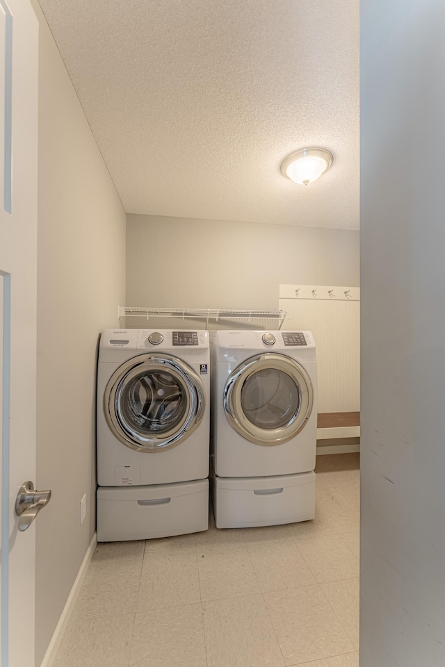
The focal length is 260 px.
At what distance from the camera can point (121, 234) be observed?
7.53 ft

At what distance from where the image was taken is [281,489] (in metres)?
1.73

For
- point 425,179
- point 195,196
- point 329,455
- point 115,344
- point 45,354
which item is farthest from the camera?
point 329,455

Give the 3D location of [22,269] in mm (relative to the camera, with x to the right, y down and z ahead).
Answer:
(-431, -137, 568)

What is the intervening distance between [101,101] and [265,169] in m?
1.02

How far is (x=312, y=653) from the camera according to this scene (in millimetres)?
1043

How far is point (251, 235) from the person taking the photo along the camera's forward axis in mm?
2662

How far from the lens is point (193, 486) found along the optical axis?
1.64m

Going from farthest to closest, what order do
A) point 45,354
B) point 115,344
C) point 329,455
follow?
point 329,455, point 115,344, point 45,354

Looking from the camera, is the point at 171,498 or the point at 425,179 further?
the point at 171,498

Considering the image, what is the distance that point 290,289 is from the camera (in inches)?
107

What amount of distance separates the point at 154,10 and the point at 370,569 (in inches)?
71.1

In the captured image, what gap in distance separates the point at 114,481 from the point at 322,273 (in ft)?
8.52

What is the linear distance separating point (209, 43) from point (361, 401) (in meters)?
1.39

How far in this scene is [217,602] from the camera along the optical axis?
1.24 m

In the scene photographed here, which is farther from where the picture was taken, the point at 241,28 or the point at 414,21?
the point at 241,28

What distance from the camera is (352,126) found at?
4.62ft

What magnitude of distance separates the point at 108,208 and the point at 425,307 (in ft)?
6.52

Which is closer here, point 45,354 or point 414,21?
point 414,21

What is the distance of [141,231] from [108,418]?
174 centimetres

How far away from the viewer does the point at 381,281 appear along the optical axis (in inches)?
23.9

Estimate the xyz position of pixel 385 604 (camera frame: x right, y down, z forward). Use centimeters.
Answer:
(36, 60, 58)

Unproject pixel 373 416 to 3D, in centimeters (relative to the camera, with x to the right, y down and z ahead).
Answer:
(36, 20, 63)
